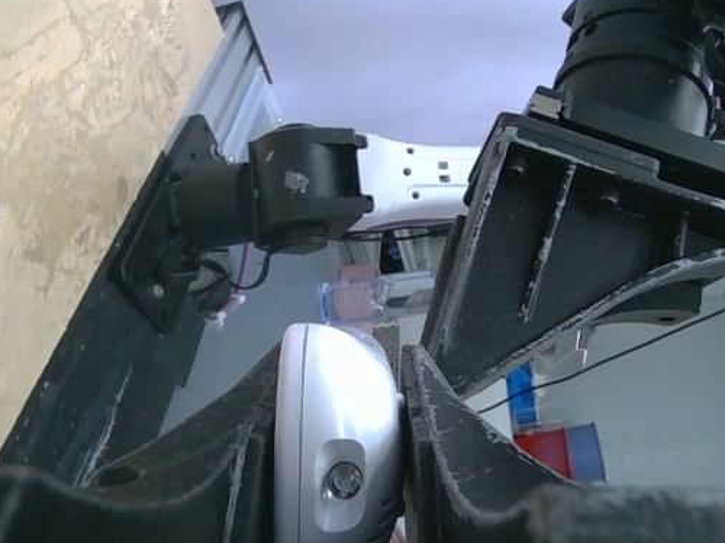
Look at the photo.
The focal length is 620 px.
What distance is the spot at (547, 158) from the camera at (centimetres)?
About 18 centimetres
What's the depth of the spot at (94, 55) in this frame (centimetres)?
About 42 centimetres
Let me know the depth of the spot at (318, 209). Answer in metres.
About 0.43 metres
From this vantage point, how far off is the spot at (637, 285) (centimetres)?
About 18 centimetres
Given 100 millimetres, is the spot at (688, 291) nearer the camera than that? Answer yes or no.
No
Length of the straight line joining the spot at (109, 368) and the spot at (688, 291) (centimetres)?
About 33 centimetres
